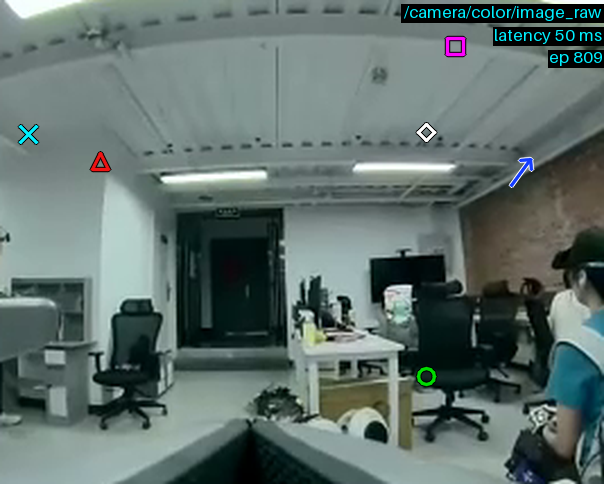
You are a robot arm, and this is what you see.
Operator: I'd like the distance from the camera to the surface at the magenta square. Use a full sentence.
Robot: The estimated depth of the surface at the magenta square from the camera is 2.05 m.
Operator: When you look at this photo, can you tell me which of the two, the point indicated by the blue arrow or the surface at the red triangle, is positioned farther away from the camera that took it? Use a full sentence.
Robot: Of the pair the point indicated by the blue arrow and the surface at the red triangle, the one farther out is the point indicated by the blue arrow.
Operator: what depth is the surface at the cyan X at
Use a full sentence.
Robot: In this image, the depth of the surface at the cyan X is roughly 2.83 m.
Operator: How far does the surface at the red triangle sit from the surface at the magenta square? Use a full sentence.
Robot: The surface at the magenta square and the surface at the red triangle sit about 3.16 m from each other.
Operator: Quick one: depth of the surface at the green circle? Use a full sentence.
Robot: The image puts the surface at the green circle at a depth of 2.34 m.
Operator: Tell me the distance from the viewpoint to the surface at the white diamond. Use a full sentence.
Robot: The image puts the surface at the white diamond at a depth of 3.71 m.
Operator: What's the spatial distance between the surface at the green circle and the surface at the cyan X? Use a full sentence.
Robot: The estimated distance from the surface at the cyan X to the surface at the green circle is 4.34 m.
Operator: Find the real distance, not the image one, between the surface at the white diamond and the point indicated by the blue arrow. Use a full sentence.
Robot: The actual distance between the surface at the white diamond and the point indicated by the blue arrow is close to 1.29 m.
